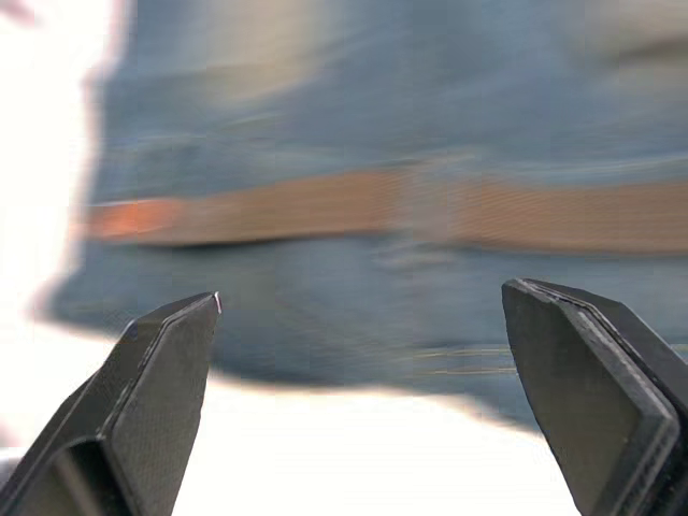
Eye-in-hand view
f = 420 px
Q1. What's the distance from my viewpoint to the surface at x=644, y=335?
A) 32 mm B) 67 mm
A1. B

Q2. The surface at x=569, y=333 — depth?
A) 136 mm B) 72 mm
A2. B

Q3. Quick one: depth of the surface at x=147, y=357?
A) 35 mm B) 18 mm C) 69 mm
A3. C

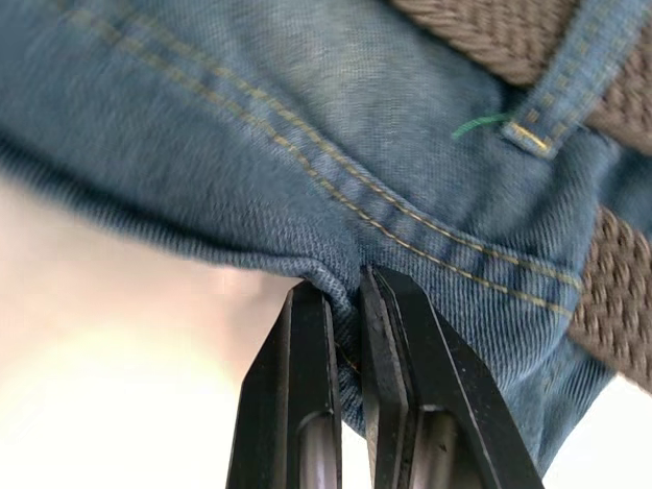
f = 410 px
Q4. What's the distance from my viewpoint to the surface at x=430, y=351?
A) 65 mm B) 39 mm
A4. A

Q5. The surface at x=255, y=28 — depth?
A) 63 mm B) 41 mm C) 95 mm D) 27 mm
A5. C

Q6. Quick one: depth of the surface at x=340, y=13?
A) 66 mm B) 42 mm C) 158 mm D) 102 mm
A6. D

